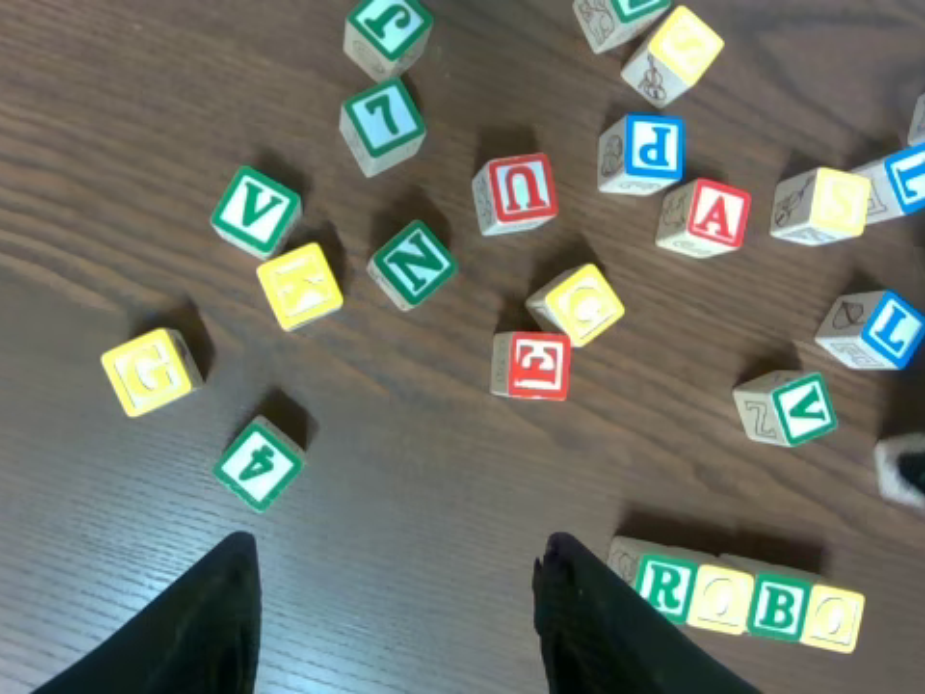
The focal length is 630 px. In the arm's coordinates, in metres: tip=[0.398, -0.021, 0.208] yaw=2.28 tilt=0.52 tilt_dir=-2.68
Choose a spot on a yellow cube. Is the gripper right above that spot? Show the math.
Yellow cube: at (297, 278)
Spot straight below the gripper: (328, 436)
Offset right in the image ~ -0.015 m
Offset up in the image ~ 0.073 m
Image right, in the arm's axes = (cos(yaw), sin(yaw)) = (cos(2.28), sin(2.28)) = (-0.651, 0.759)
Image up, in the arm's axes = (-sin(yaw), cos(yaw)) = (-0.759, -0.651)
Move = offset right * image right + offset up * image up = -0.015 * (-0.651, 0.759) + 0.073 * (-0.759, -0.651) = (-0.046, -0.059) m
New position = tip + move = (0.398, -0.021) + (-0.046, -0.059) = (0.352, -0.080) m
Length of the move = sqrt((-0.046)**2 + (-0.059)**2) = 0.075 m
Lined up (within 0.02 m)? 0.075 >= 0.02, so no
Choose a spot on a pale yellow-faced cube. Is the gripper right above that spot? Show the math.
Pale yellow-faced cube: at (837, 606)
Spot straight below the gripper: (328, 436)
Offset right in the image ~ 0.250 m
Offset up in the image ~ -0.080 m
Image right, in the arm's axes = (cos(yaw), sin(yaw)) = (cos(2.28), sin(2.28)) = (-0.651, 0.759)
Image up, in the arm's axes = (-sin(yaw), cos(yaw)) = (-0.759, -0.651)
Move = offset right * image right + offset up * image up = 0.250 * (-0.651, 0.759) + (-0.080) * (-0.759, -0.651) = (-0.102, 0.242) m
New position = tip + move = (0.398, -0.021) + (-0.102, 0.242) = (0.296, 0.221) m
Length of the move = sqrt((-0.102)**2 + 0.242**2) = 0.263 m
Lined up (within 0.02 m)? 0.263 >= 0.02, so no
